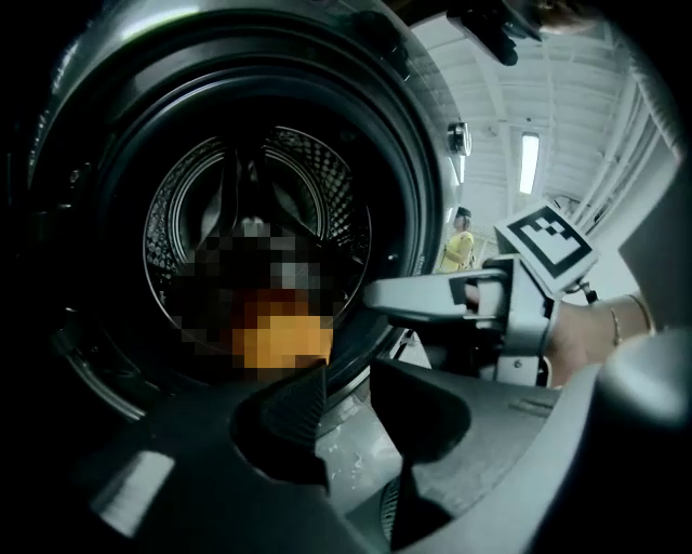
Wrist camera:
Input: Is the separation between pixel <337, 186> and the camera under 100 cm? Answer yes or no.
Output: Yes
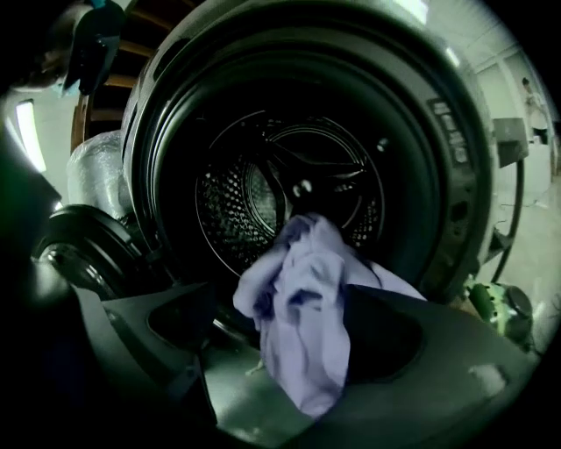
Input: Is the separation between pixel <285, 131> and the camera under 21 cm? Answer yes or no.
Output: No
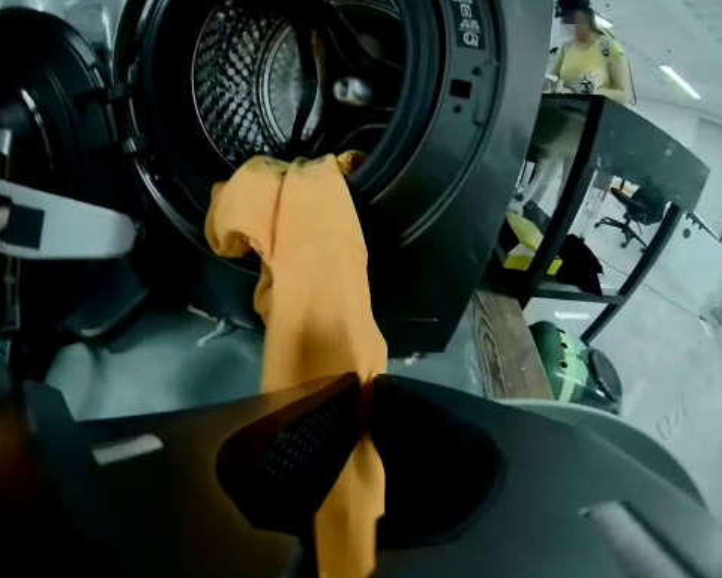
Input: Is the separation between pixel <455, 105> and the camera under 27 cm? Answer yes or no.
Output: Yes
